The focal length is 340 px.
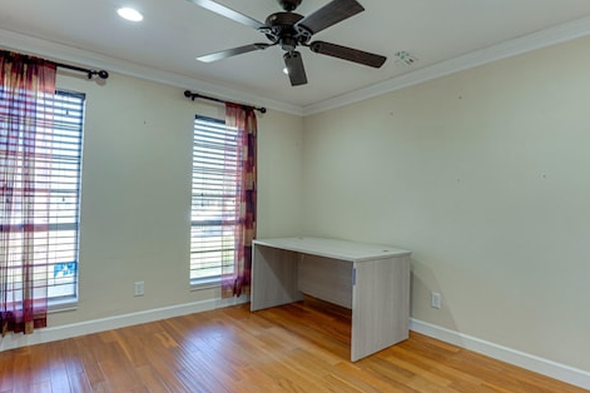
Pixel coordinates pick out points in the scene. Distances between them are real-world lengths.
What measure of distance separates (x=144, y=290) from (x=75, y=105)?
179cm

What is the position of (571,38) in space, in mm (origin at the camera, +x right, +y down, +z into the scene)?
(1912, -1092, 2188)

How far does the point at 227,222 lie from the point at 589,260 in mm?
3296

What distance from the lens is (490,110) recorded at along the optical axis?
263 centimetres

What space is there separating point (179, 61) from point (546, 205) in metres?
3.32

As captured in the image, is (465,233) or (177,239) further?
(177,239)

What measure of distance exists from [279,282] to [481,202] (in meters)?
2.40

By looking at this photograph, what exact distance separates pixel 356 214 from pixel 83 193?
8.56 feet

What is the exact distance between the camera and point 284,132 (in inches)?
179

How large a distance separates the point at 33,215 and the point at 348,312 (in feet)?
9.82

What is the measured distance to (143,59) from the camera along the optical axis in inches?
132

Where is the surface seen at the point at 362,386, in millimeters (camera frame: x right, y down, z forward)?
(457, 1260, 2203)

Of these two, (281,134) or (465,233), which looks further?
(281,134)

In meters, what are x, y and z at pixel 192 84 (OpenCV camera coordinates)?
(-1.04, -1.17, 3.78)

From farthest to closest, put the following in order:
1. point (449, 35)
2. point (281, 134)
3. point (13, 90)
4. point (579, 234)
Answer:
point (281, 134) > point (13, 90) > point (449, 35) > point (579, 234)

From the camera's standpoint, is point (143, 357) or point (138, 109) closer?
point (143, 357)

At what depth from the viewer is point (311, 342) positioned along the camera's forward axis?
2948mm

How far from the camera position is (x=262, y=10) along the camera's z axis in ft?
7.76

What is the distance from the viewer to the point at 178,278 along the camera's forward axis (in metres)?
3.71

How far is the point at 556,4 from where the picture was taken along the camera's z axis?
1996 millimetres

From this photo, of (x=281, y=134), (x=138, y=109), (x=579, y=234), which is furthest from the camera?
(x=281, y=134)

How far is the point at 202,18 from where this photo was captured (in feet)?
8.24

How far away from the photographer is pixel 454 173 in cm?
286
